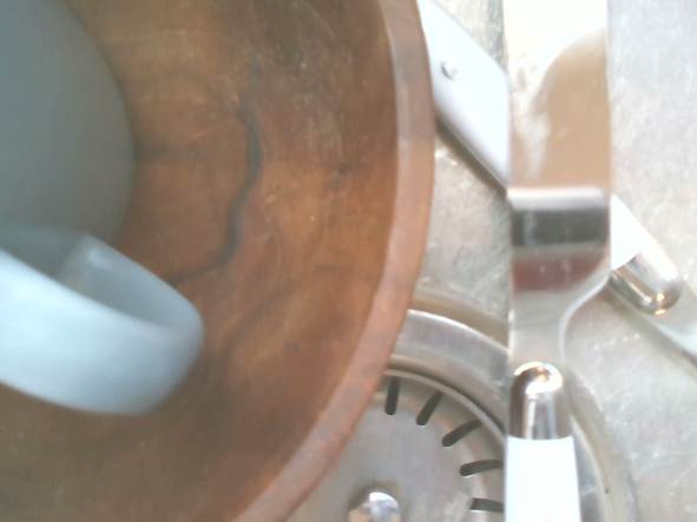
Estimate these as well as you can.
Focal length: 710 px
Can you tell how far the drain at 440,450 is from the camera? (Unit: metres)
0.183 metres.
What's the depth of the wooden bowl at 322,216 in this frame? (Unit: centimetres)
15.2 centimetres.
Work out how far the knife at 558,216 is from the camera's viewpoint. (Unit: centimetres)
15.2 centimetres.
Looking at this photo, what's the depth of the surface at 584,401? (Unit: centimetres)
16.7 centimetres.
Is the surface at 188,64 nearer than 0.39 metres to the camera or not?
Yep.
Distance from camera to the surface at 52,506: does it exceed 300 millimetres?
Nope.
